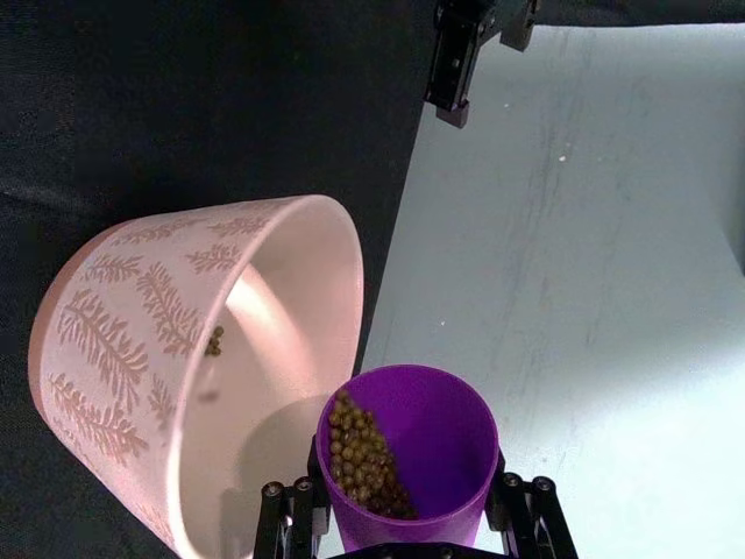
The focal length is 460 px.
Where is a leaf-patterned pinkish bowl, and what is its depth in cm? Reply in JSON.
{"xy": [182, 430], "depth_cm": 11.3}
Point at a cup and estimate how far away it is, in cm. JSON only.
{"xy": [438, 425], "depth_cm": 16.4}
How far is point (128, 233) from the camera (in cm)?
15.8
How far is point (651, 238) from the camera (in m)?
0.736
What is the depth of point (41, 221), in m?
0.147
